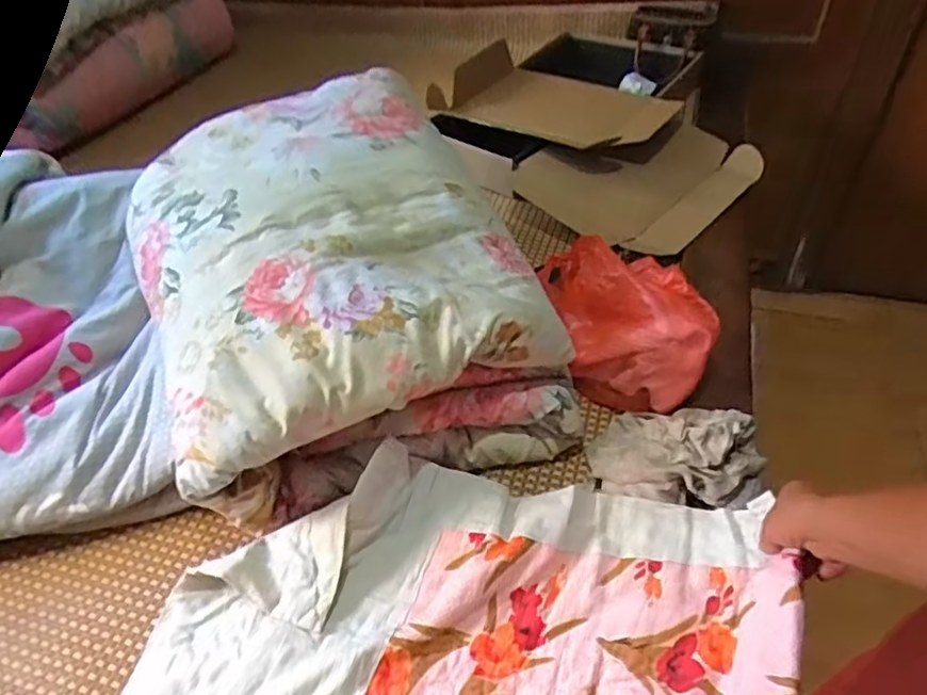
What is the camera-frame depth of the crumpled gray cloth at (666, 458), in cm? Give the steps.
Opposite edges: (586, 453), (766, 460)
True size across the line of sight ≈ 20.1 cm
Apparent size = √((766 - 586)² + (460 - 453)²) = 180 px
Focal length ≈ 650 px
Depth = focal length · true size / apparent size = 650 · 20.1 / 180 = 72.6 cm
